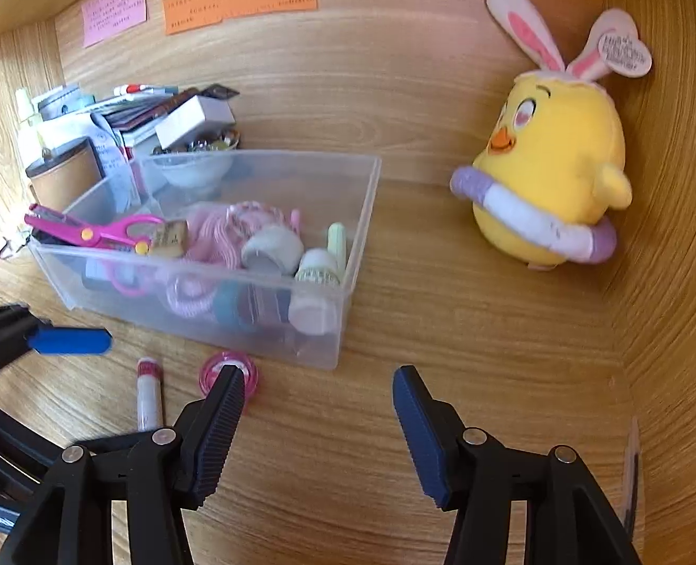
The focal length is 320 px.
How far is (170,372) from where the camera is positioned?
0.185 m

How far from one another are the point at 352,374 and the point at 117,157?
36.9 cm

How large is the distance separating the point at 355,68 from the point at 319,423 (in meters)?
0.346

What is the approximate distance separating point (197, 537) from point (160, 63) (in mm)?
515

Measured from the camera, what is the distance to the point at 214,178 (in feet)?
0.949

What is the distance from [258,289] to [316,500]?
4.33 inches

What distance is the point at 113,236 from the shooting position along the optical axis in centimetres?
18.7

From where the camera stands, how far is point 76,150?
24.1cm

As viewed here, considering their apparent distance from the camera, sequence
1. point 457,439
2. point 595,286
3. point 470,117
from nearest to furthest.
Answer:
point 457,439 → point 595,286 → point 470,117

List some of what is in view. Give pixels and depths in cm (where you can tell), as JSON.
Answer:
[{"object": "brown round canister", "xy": [65, 176], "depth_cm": 24.1}, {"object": "clear plastic bin", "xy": [357, 239]}, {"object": "yellow chick plush", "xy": [549, 171], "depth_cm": 19.4}, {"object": "white bottle", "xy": [318, 276]}, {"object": "pen", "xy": [631, 471]}, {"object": "red cap", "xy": [149, 369], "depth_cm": 17.1}]

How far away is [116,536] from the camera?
0.099m

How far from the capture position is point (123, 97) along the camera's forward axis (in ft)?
0.864

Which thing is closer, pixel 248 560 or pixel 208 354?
pixel 248 560

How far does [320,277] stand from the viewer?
19.4 cm

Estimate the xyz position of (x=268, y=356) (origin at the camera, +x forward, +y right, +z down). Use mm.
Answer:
(197, -49, 47)

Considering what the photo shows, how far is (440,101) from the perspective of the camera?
313mm

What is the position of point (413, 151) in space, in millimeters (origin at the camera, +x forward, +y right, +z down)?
(361, 80, -155)

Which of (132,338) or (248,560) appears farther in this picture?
(132,338)
